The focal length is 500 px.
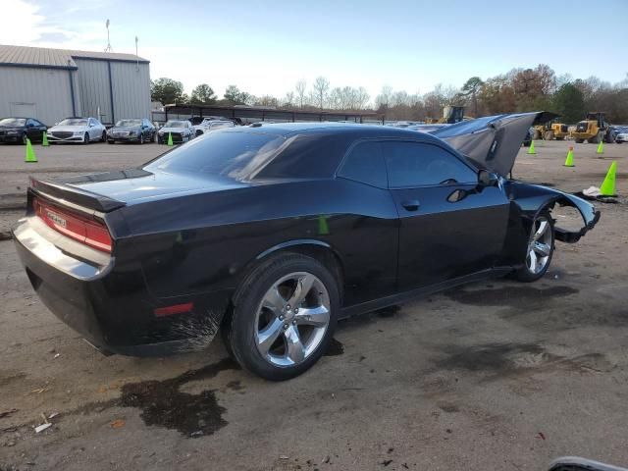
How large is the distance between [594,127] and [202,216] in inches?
1662

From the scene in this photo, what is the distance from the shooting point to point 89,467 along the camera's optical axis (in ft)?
7.55

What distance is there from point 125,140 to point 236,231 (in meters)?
25.4

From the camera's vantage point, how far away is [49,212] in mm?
3104

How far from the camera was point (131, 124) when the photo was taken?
26812mm

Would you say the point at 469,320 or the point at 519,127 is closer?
the point at 469,320

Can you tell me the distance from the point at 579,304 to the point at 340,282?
2.57 m

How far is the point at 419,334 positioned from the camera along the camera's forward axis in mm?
3855

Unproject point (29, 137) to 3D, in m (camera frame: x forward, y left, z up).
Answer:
(24.27, 13.80, 4.74)

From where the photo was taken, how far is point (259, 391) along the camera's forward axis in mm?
3000

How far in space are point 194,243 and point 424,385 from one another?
65.5 inches

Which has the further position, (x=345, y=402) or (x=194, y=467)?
(x=345, y=402)

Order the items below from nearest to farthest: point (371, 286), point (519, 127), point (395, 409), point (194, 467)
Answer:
point (194, 467), point (395, 409), point (371, 286), point (519, 127)

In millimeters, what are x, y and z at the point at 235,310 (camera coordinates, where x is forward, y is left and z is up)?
(2814, 440, -423)

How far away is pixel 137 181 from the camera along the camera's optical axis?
320 centimetres

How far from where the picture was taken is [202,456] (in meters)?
2.40

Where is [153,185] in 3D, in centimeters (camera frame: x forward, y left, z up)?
(299, 96, 30)

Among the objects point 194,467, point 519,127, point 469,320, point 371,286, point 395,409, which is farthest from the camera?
point 519,127

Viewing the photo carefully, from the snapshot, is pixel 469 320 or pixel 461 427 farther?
pixel 469 320

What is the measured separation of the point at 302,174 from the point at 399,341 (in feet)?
4.82

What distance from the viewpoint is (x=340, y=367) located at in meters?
3.30

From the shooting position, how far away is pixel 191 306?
266 cm

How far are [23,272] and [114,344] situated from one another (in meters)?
2.97
